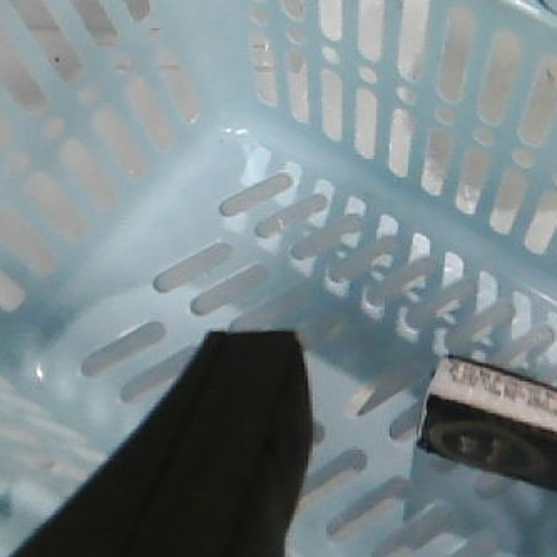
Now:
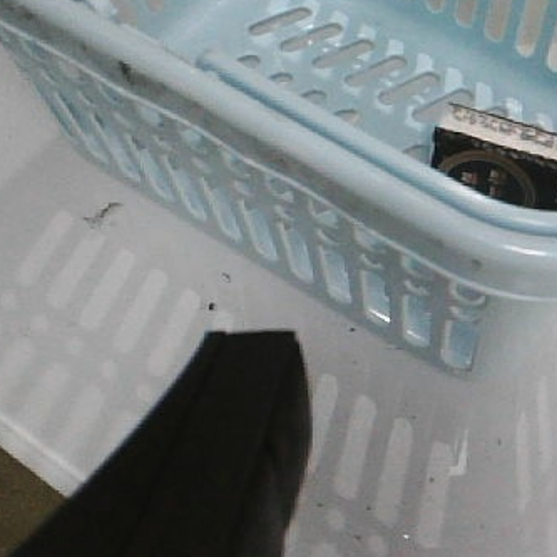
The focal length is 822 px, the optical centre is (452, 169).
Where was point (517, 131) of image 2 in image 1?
[525, 393]
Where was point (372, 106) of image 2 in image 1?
[359, 308]
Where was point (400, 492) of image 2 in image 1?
out of view
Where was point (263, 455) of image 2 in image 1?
on the gripper
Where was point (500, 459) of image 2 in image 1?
out of view
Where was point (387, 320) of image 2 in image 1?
out of view
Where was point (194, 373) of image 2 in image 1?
on the gripper
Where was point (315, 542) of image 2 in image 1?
out of view
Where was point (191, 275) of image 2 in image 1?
hidden
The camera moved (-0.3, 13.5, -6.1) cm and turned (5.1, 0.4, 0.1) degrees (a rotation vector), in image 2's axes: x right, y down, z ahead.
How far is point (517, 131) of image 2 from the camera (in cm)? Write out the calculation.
Match in image 1: (525, 393)
Lens distortion: small
Without the rotation = (525, 393) rotated by (-5.1, -0.4, -0.1) degrees = (522, 473)
Shift in y = 473 - 131 = 342 px
Pixels from centre = 473 - 169 = 304 px
Depth = (focal length · move down - pixels from centre · move ahead) / shift = (822 · 13.5 - 304 · (-6.1)) / 342 = (11097 - (-1854.4)) / 342 = 12951.4 / 342 = 37.9 cm
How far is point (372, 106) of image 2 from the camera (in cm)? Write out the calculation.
Match in image 1: (359, 308)
Lens distortion: small
Without the rotation = (359, 308) rotated by (-5.1, -0.4, -0.1) degrees = (352, 385)
Shift in y = 385 - 106 = 279 px
Pixels from centre = 385 - 169 = 216 px
Depth = (focal length · move down - pixels from centre · move ahead) / shift = (822 · 13.5 - 216 · (-6.1)) / 279 = (11097 - (-1317.6)) / 279 = 12414.6 / 279 = 44.5 cm
